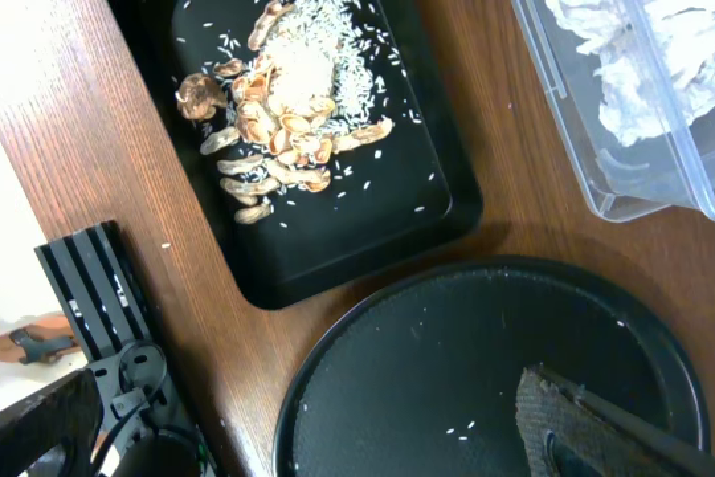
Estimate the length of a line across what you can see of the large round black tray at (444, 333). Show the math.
Physical span ≈ 31.9 cm
Edge pixels: (302, 366), (691, 366)
Span in the image = 691 − 302 = 389 px
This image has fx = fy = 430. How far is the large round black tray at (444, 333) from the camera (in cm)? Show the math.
Depth = focal length × physical span / span in the image = 430 × 31.9 / 389 = 35.3 cm
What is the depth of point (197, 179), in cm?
32.5
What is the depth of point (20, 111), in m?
0.34
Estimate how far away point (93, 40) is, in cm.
32.8
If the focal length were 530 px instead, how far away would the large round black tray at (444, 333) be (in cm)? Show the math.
Depth = focal length × physical span / span in the image = 530 × 31.9 / 389 = 43.5 cm
